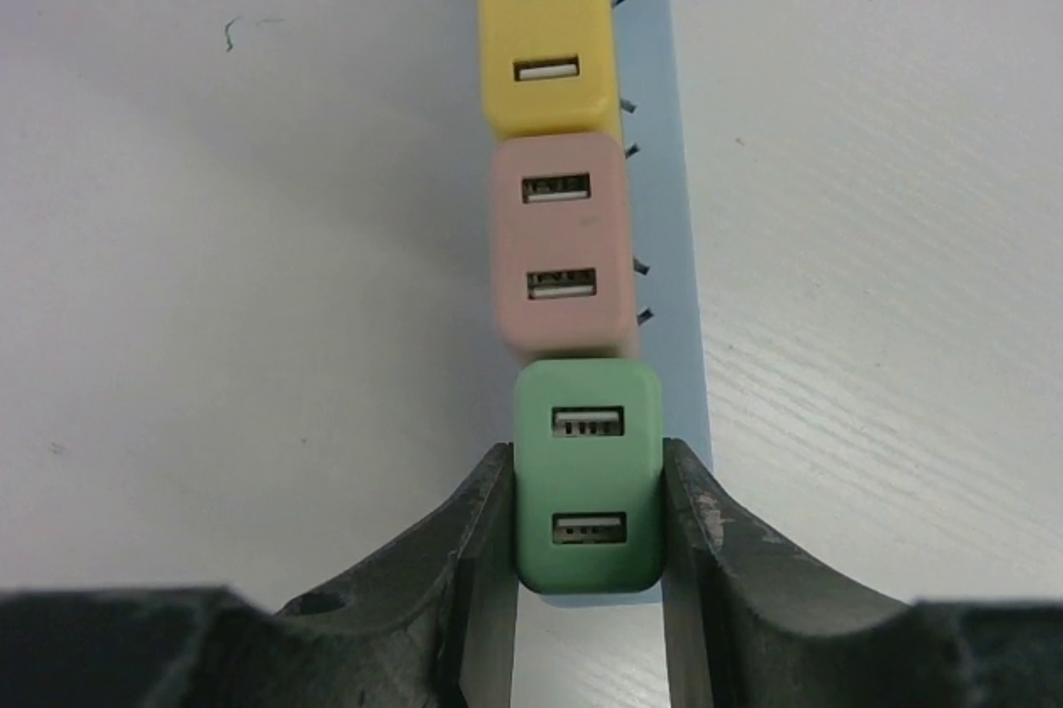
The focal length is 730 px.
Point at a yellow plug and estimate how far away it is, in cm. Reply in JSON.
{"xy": [546, 39], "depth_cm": 13.6}
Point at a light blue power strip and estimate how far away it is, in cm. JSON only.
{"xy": [663, 210], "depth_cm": 17.5}
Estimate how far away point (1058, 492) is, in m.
0.212
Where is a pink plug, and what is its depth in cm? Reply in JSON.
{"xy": [560, 242], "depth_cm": 13.1}
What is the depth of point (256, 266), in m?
0.200
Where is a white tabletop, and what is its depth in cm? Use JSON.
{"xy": [129, 293], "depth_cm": 19.6}
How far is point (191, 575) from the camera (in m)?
0.187
